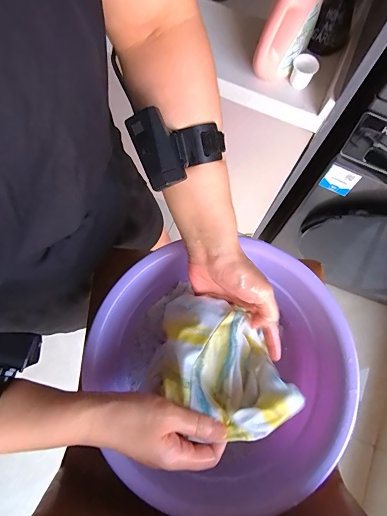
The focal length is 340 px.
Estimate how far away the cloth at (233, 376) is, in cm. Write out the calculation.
Opposite edges: (168, 303), (268, 435)
Physical size: about 18.0 cm
Apparent size = sqrt((268 - 168)^2 + (435 - 303)^2) = 166 px
Distance from the camera = focal length * physical size / apparent size = 340 * 18.0 / 166 = 36.9 cm
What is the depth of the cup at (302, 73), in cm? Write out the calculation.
Opposite edges: (313, 55), (291, 86)
Physical size: about 7.1 cm
Apparent size = sqrt((313 - 291)^2 + (86 - 55)^2) = 38 px
Distance from the camera = focal length * physical size / apparent size = 340 * 7.1 / 38 = 63.5 cm
